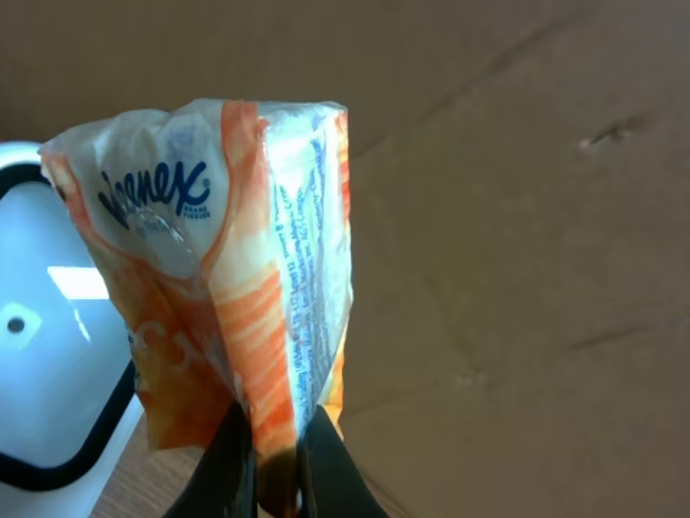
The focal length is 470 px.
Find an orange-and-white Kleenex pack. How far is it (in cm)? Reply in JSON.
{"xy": [203, 187], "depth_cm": 6.5}
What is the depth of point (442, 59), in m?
0.171
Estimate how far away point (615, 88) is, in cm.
16.1
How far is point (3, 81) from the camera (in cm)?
23.2
